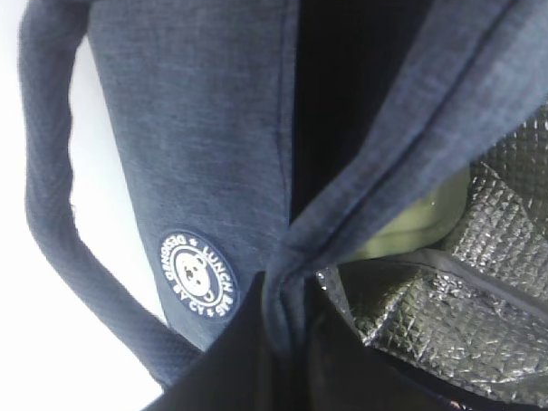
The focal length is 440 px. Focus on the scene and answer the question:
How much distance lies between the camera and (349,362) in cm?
7.8

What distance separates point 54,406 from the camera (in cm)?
22.5

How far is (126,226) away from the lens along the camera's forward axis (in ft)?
0.73

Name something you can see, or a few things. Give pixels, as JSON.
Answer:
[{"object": "pale green lunch box", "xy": [413, 232]}]

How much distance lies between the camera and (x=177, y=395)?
0.07 m

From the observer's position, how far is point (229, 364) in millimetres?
77

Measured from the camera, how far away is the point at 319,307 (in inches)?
3.85

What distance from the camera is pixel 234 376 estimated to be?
0.07m

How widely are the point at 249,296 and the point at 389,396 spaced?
0.04 metres

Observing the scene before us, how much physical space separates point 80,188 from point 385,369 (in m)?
0.17

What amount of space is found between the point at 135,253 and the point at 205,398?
172mm

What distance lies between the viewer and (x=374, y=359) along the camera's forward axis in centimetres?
7.9

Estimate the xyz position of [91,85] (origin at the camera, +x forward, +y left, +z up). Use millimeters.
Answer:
(196, 80, 53)

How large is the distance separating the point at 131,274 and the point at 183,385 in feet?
0.56

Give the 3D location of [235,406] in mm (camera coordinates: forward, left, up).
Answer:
(65, 5, -29)
